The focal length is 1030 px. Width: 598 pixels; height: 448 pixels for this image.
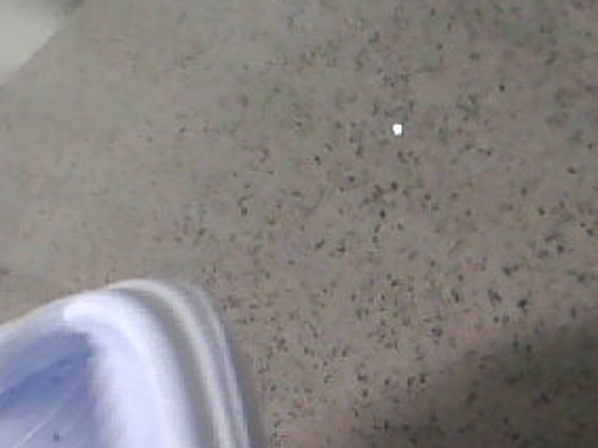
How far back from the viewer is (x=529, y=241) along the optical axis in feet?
0.973

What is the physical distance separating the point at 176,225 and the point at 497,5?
0.608ft

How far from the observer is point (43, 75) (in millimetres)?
693

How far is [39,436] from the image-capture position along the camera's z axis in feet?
0.576

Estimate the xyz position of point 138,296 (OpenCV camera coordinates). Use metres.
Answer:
(-0.022, 0.010, 0.138)

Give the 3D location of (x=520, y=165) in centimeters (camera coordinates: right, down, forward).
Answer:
(6.5, -1.7, 31.1)

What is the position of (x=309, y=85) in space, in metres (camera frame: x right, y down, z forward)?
(0.004, -0.055, 0.421)

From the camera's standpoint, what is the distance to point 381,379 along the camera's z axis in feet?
1.060

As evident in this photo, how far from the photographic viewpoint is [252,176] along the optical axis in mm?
430

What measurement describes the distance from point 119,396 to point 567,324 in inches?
5.85

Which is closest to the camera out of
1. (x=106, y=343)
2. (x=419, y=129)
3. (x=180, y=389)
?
(x=180, y=389)

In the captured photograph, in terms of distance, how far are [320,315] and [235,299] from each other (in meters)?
0.057

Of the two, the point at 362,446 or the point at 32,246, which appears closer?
the point at 362,446

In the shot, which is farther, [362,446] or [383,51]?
[383,51]

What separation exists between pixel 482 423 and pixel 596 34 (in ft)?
0.379

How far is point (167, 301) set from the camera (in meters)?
0.137

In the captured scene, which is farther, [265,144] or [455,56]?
[265,144]

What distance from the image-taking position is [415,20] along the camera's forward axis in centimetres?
37.9

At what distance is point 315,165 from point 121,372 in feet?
0.804

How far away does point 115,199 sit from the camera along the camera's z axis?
532 millimetres

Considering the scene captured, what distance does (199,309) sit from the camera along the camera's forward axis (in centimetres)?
13.1

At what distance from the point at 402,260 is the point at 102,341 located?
0.198 metres

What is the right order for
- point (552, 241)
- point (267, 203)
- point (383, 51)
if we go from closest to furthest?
point (552, 241), point (383, 51), point (267, 203)
